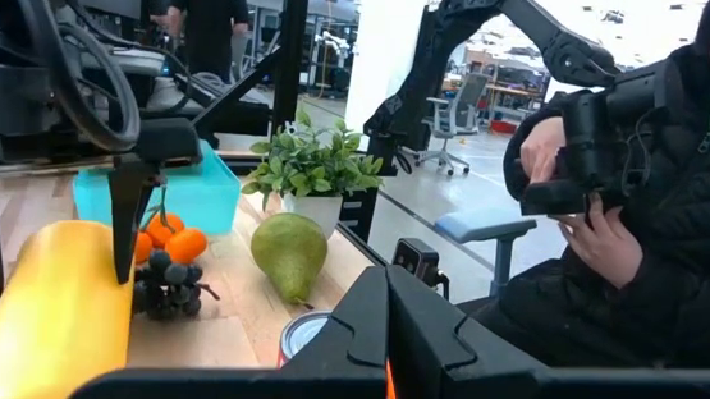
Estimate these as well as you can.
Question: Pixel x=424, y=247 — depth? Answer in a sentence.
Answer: The camera sees pixel x=424, y=247 at a depth of 44.9 cm.

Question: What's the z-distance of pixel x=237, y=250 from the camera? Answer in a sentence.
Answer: In camera coordinates, pixel x=237, y=250 has a depth of 49.3 cm.

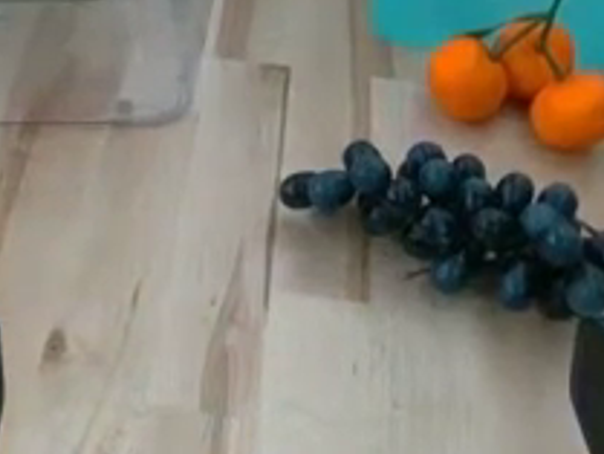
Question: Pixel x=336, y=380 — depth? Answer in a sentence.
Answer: The camera sees pixel x=336, y=380 at a depth of 38.3 cm.

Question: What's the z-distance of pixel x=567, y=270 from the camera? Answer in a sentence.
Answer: In camera coordinates, pixel x=567, y=270 has a depth of 39.0 cm.

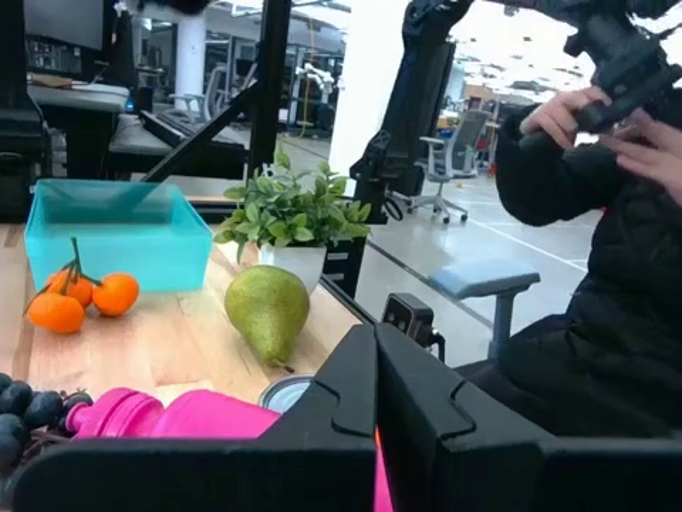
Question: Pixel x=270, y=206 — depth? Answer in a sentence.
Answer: The camera sees pixel x=270, y=206 at a depth of 47.8 cm.

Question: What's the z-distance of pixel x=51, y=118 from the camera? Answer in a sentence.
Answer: In camera coordinates, pixel x=51, y=118 has a depth of 88.0 cm.

